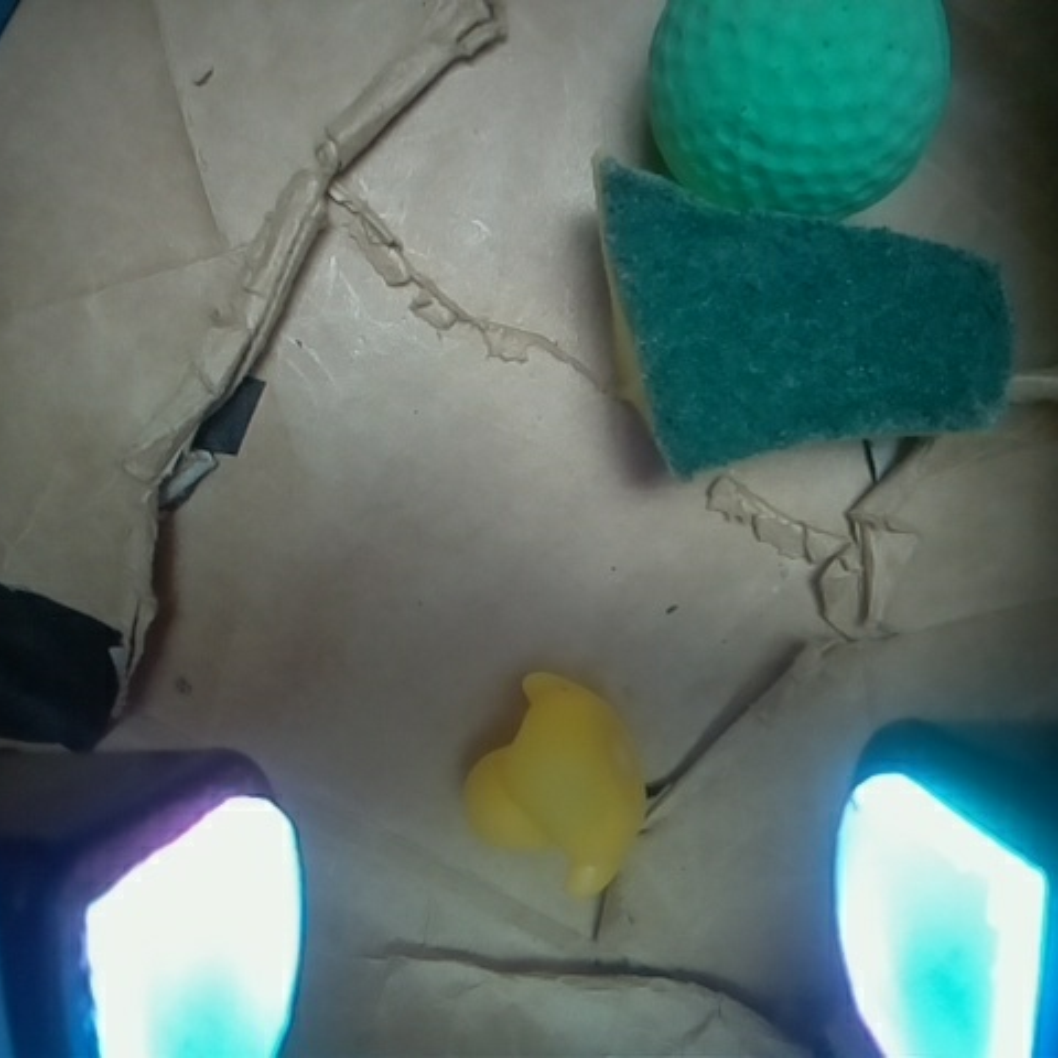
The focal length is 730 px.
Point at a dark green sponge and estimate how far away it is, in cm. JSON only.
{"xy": [810, 344], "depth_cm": 9.5}
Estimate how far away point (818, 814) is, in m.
0.136
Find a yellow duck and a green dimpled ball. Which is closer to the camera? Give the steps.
Yellow duck: at (558, 787), depth: about 11.2 cm
Green dimpled ball: at (801, 100), depth: about 8.2 cm
Comparison: 8.2 < 11.2
Closer: green dimpled ball
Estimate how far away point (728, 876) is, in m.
0.137
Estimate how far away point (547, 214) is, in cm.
11.7
